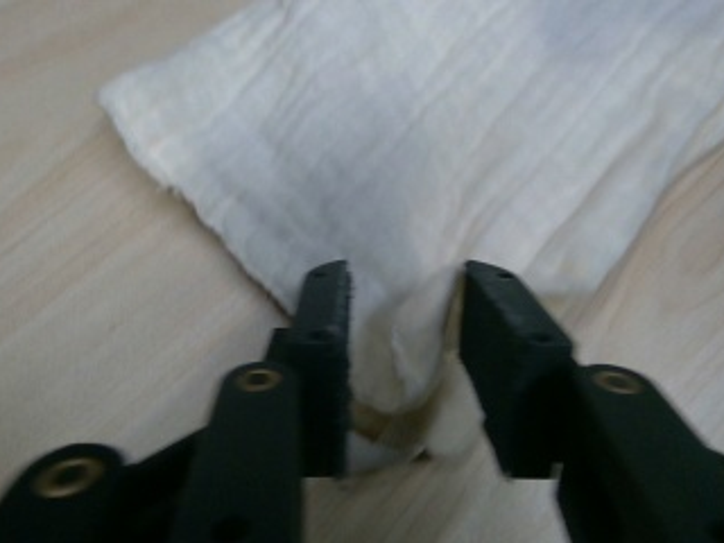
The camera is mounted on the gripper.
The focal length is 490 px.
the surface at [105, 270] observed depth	13.5 cm
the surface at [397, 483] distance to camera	11.7 cm
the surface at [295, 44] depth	15.7 cm
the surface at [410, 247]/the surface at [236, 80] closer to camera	The surface at [410, 247]
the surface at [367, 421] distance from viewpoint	10.1 cm
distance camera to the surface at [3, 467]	11.8 cm
